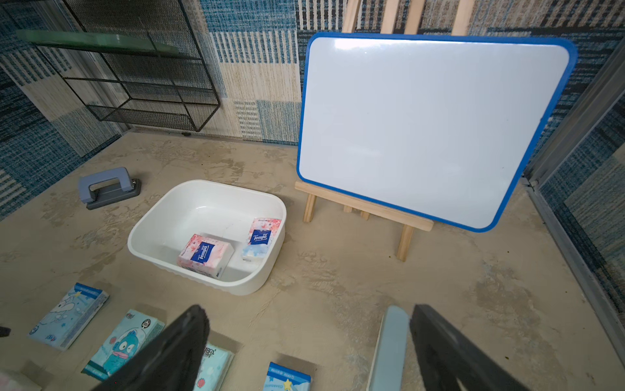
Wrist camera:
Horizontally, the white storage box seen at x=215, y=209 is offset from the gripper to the left.
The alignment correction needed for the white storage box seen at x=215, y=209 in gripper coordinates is 20.2cm to the left and 15.0cm down.
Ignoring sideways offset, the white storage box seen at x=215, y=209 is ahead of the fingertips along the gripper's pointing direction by 34.1cm.
